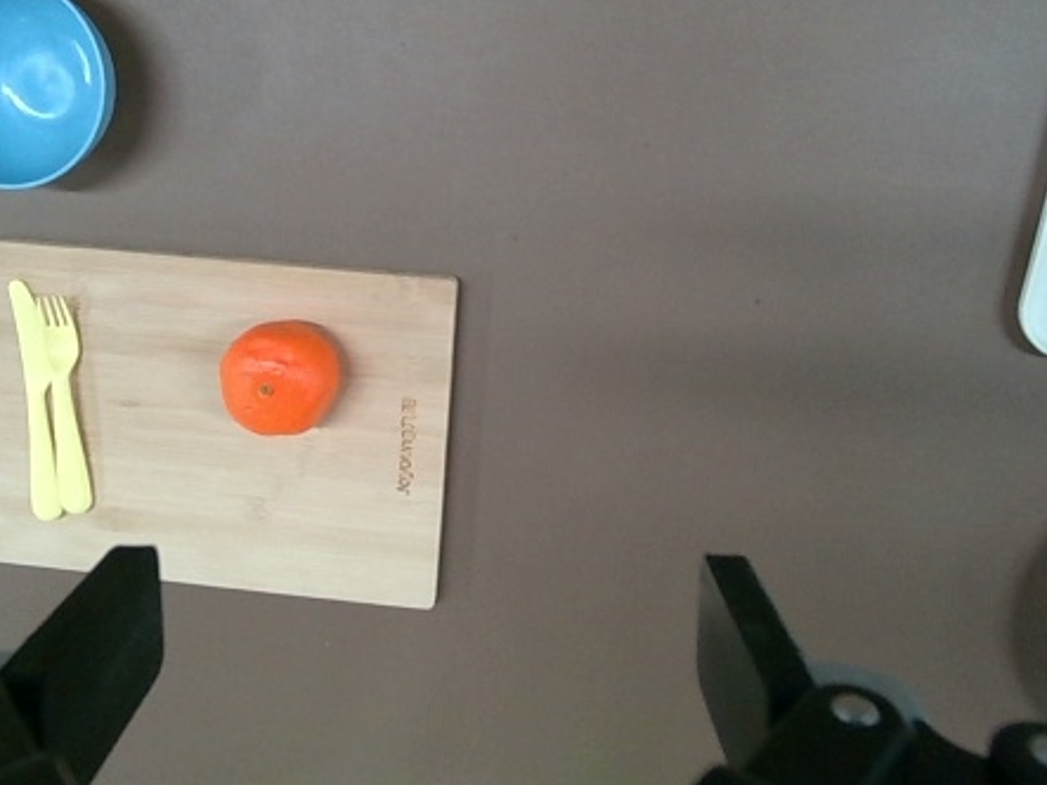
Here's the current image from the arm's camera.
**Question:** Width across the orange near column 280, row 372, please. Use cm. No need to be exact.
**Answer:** ~8cm

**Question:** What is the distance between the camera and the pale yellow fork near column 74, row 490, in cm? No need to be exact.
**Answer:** ~64cm

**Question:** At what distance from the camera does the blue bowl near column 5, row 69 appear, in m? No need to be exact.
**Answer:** ~0.60m

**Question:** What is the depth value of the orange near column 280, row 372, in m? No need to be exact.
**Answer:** ~0.57m

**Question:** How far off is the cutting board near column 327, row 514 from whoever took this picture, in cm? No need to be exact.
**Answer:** ~64cm

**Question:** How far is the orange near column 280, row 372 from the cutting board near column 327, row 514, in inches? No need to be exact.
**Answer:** ~5in

